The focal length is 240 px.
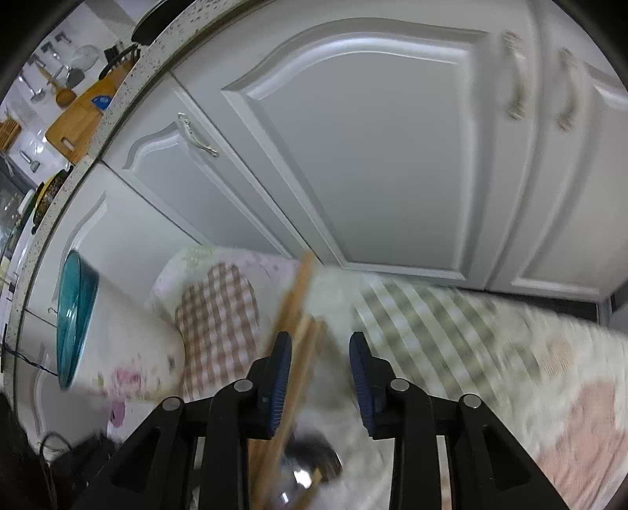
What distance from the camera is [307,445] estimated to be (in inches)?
5.25

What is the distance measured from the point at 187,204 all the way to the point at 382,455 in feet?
2.184

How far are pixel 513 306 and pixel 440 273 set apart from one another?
42.5 centimetres

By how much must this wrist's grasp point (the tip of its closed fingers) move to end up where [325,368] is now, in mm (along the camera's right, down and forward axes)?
(5, 24, 24)

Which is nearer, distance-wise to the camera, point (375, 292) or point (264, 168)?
point (375, 292)

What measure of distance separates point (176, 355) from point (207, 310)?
5.7 centimetres

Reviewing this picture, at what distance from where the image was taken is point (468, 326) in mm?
126

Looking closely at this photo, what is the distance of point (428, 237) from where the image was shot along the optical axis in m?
0.417

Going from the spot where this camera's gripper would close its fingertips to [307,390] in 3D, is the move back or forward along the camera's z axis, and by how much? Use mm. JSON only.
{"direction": "forward", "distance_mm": 22}

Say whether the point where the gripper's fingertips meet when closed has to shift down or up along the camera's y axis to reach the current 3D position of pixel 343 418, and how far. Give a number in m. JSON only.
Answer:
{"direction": "down", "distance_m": 0.052}

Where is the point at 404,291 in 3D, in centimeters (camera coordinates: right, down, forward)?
(5.9, 0.9, 15.6)

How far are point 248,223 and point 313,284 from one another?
1.462ft

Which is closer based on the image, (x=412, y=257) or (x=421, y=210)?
(x=421, y=210)

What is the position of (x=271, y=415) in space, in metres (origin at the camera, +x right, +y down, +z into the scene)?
(-0.015, 0.045, 0.069)

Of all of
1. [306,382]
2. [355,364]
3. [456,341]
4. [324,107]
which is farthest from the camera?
[324,107]

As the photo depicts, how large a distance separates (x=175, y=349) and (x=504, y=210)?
47.3 centimetres

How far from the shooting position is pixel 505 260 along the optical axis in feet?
1.250

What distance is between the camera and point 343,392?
14.1 cm

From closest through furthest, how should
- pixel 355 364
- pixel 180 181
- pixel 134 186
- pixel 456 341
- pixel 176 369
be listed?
pixel 355 364, pixel 456 341, pixel 176 369, pixel 180 181, pixel 134 186

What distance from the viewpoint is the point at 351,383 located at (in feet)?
0.466

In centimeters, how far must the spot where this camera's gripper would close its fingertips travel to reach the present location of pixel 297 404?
5.4

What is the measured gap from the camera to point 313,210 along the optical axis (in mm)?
453

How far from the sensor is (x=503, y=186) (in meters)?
0.246

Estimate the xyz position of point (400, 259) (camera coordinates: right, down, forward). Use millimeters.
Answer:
(190, -43, 522)

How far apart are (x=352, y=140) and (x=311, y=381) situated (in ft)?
0.936

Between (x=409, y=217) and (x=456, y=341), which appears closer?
(x=456, y=341)

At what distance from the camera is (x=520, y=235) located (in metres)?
0.306
